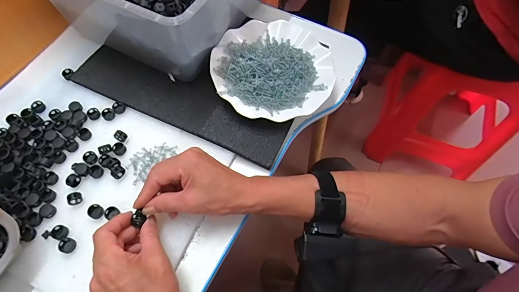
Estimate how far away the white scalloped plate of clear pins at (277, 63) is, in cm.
48.5
